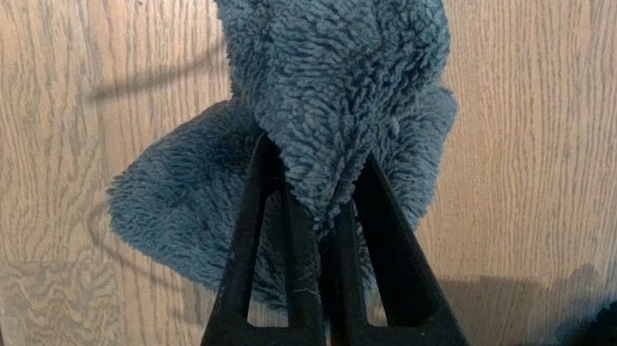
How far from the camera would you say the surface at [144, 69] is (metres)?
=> 0.464m
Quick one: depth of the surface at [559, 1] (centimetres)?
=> 46.2cm
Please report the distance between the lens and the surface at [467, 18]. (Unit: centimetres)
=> 46.3cm
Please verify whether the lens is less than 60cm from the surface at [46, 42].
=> yes
